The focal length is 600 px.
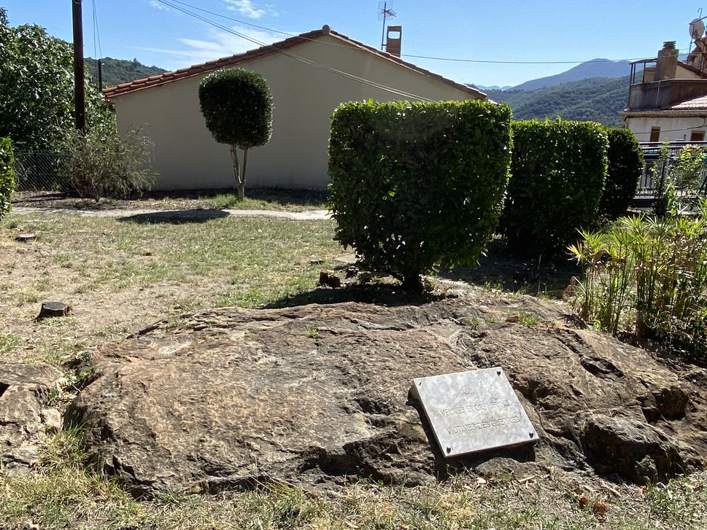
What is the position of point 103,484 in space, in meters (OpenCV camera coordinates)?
(-1.16, 1.02, 2.74)

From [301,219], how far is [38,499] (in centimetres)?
1098

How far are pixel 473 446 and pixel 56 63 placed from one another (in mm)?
23060

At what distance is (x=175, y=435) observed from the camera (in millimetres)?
2979

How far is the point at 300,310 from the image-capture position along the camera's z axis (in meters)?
4.59

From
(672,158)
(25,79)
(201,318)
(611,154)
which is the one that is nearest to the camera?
(201,318)

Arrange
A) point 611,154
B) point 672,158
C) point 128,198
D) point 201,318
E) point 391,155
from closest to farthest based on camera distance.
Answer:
1. point 201,318
2. point 391,155
3. point 611,154
4. point 672,158
5. point 128,198

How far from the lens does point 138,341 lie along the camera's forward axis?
13.4 ft

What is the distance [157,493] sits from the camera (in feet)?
8.92

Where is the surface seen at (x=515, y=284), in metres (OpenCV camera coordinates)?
(2.01, 0.25, 7.57)

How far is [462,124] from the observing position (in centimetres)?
580

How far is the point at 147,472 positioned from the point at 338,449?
0.93 m

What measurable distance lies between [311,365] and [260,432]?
688 mm

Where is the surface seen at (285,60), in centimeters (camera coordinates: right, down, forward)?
(-208, -626, 1837)

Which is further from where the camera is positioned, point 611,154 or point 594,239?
point 611,154

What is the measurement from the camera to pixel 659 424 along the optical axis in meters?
3.64

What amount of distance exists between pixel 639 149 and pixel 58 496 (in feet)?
33.5

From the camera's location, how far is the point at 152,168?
17754mm

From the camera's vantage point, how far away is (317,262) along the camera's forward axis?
27.0ft

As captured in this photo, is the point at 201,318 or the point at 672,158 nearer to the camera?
the point at 201,318

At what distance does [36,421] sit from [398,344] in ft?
7.05

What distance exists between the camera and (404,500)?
9.37 feet

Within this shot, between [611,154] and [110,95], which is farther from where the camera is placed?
[110,95]
